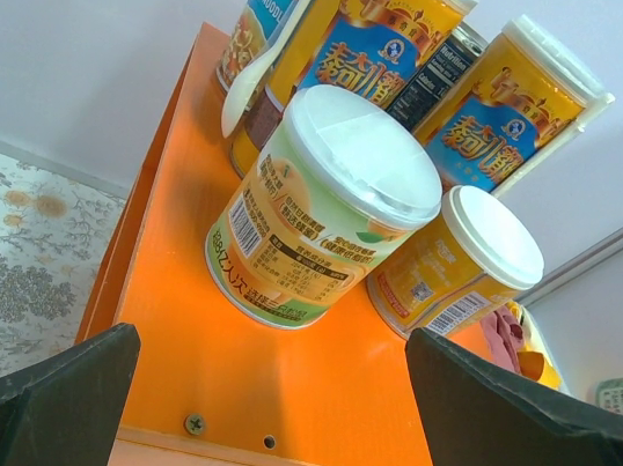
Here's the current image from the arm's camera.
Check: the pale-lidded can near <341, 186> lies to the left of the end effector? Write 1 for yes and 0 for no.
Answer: 0
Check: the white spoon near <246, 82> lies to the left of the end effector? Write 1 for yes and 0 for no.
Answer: 1
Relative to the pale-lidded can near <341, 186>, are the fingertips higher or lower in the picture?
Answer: Lower.
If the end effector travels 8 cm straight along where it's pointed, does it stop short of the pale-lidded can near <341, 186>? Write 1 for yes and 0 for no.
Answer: 0
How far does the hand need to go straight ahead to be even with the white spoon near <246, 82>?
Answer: 159 mm.
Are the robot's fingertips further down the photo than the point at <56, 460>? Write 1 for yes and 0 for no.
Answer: 0.
